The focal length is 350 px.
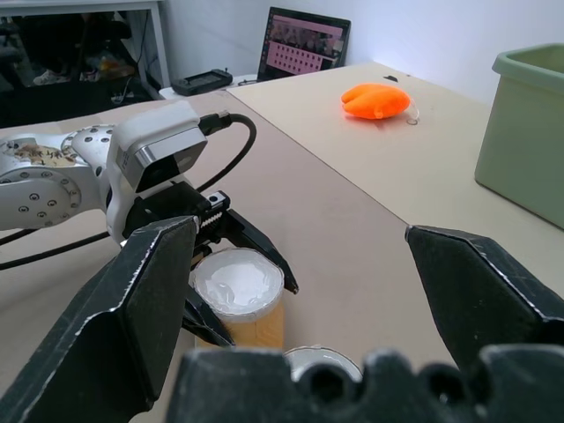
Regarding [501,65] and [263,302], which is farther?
[501,65]

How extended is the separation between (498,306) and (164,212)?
201 mm

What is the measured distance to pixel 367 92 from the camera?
599 mm

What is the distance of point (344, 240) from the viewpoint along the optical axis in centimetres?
35.8

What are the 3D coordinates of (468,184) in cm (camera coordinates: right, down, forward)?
(24.8, -3.2, 45.2)

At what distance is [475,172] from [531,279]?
450 millimetres

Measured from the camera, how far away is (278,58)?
1.15 m

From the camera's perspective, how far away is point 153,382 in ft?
0.22

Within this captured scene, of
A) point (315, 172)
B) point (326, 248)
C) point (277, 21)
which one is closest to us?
point (326, 248)

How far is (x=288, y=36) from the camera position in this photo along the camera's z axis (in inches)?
42.61

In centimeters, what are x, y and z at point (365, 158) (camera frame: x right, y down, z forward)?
(12.4, -7.3, 49.8)

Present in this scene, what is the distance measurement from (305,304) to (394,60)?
0.73 meters

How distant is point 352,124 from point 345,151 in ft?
0.30

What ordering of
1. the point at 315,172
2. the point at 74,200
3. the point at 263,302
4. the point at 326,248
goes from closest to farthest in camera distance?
the point at 263,302
the point at 74,200
the point at 326,248
the point at 315,172

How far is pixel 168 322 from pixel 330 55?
1009 mm

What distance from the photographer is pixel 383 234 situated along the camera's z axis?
367 millimetres

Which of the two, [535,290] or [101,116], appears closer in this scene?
[535,290]

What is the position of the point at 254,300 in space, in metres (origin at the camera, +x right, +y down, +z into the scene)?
(-0.013, 0.051, 0.196)

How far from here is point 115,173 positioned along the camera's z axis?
21.1cm

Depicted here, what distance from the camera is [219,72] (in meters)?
1.28

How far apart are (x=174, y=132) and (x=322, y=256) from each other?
196mm

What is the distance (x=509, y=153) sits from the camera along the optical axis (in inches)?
15.92

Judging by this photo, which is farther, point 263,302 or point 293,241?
point 293,241
